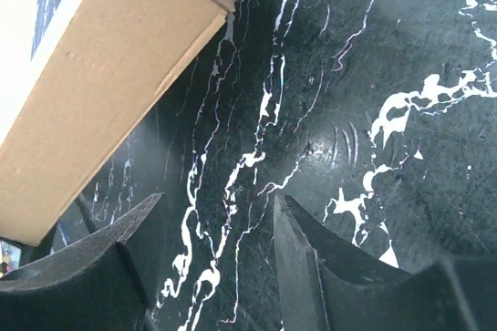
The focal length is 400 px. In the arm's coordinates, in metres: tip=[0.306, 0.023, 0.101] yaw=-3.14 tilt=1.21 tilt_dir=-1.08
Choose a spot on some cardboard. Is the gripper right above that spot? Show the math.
Cardboard: at (145, 6)
Going straight down, the gripper lands at: (355, 200)
Gap right in the image ≈ -0.041 m
Gap up in the image ≈ 0.090 m
Image right, in the arm's axes = (cos(yaw), sin(yaw)) = (cos(-3.14), sin(-3.14)) = (-1.000, -0.002)
Image up, in the arm's axes = (-sin(yaw), cos(yaw)) = (0.002, -1.000)
Move = gap right × image right + gap up × image up = -0.041 × (-1.000, -0.002) + 0.090 × (0.002, -1.000) = (0.041, -0.090) m
New position = tip + move = (0.306, 0.023) + (0.041, -0.090) = (0.347, -0.067) m
Length of the move = √(0.041² + (-0.090)²) = 0.099 m
Lined up (within 0.02 m)? 0.099 ≥ 0.02, so no
